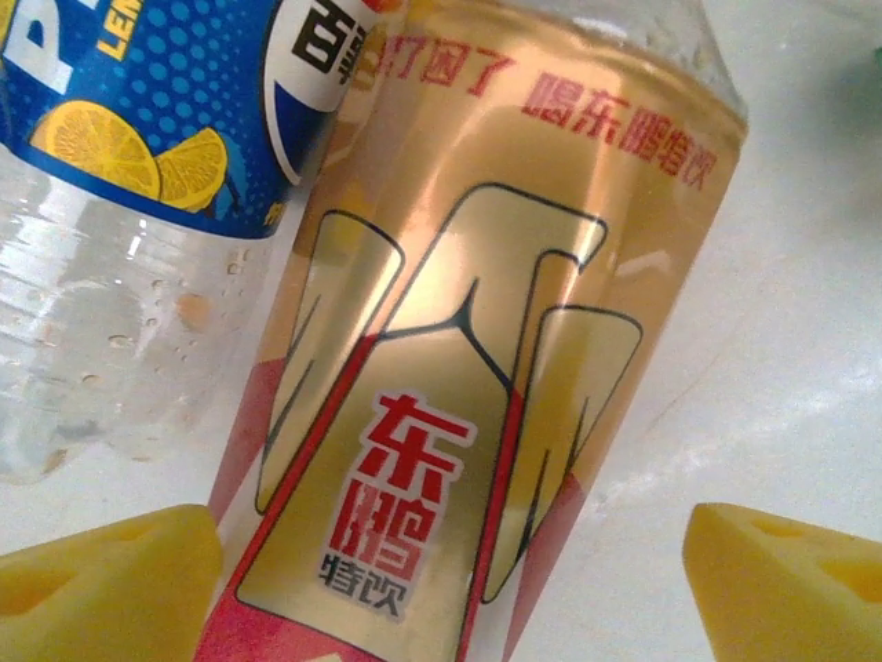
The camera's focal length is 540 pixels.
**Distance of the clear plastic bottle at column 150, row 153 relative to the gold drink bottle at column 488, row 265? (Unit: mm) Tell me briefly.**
Close to 55 mm.

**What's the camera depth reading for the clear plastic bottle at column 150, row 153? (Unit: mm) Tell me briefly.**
Estimated at 82 mm.

